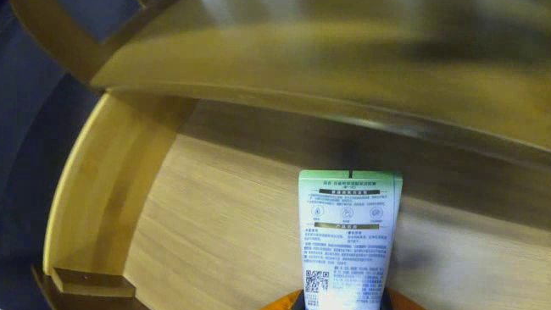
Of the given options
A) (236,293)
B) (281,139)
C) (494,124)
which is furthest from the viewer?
(281,139)

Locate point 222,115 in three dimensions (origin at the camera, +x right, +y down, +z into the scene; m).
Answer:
(-0.051, -0.043, 0.259)

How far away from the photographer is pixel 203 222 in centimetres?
21.2

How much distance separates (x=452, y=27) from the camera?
0.097m

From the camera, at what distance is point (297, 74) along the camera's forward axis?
10.6 centimetres

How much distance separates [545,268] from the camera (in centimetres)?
9.7

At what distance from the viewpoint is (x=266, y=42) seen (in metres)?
0.127

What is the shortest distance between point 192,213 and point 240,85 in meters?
0.148

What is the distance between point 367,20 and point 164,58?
12.3cm

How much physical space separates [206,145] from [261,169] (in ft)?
0.221

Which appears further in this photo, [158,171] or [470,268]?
[158,171]

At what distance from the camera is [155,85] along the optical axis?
0.147m

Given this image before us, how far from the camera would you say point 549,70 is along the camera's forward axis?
2.66 inches

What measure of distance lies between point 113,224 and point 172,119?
0.429 feet

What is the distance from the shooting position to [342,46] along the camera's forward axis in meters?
0.108

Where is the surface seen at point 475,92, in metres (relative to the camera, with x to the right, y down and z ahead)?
(0.065, -0.027, 0.075)

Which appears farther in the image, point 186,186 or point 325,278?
point 186,186

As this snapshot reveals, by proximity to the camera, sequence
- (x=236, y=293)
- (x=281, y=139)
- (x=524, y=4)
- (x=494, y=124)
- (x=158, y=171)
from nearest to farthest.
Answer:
(x=494, y=124) < (x=524, y=4) < (x=236, y=293) < (x=281, y=139) < (x=158, y=171)

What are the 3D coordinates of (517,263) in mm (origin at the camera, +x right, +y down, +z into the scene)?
(145, 76, 109)

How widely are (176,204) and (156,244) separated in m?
0.046

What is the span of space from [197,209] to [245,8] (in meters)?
0.175

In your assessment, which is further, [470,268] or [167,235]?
[167,235]

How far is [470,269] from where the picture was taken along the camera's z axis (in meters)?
0.122
